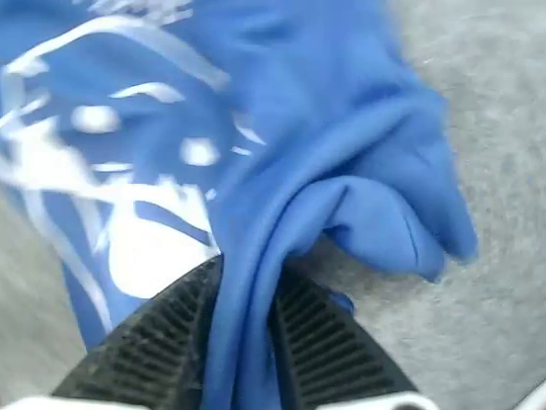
Which is closest to the camera between the surface at column 149, row 337 and the surface at column 415, row 44?
[A] the surface at column 149, row 337
[B] the surface at column 415, row 44

[A]

Which is closer to the camera if you compare the surface at column 427, row 8 and the surface at column 27, row 343?
[A] the surface at column 427, row 8
[B] the surface at column 27, row 343

[A]

Determine whether the surface at column 395, row 26 is positioned at a distance of less than 40 cm from the camera.
[A] Yes
[B] No

[A]

How far away from the viewer does the surface at column 462, row 106 sit?
[A] 29.3 cm
[B] 19.0 cm

[B]

Along the viewing direction, how far away is the surface at column 499, row 12?
[A] 17.8 cm
[B] 29.8 cm
[C] 49.7 cm

[A]

